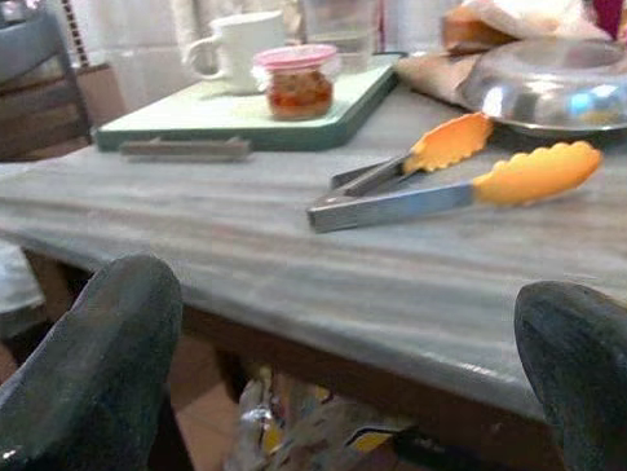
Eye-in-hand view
### Along the viewing direction, how far away is pixel (587, 317) in centimetres?
8.0 cm

### Looking at this photo, what's the depth of pixel (242, 395) in centimetres?
110.7 cm

### Taking pixel (411, 274) as the reference, how far behind it is pixel (466, 201) in depth in centimetres?
4.7 cm

### At what distance from the camera does pixel (464, 252) appear in centimetres?
29.4 cm

